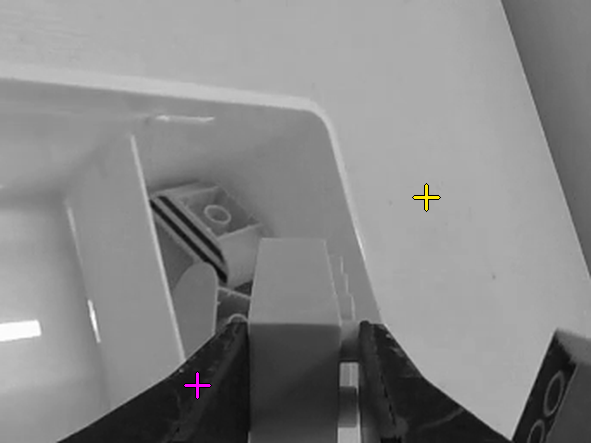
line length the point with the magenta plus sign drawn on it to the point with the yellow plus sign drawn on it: 42.2 centimetres
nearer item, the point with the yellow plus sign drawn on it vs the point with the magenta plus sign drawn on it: The point with the magenta plus sign drawn on it
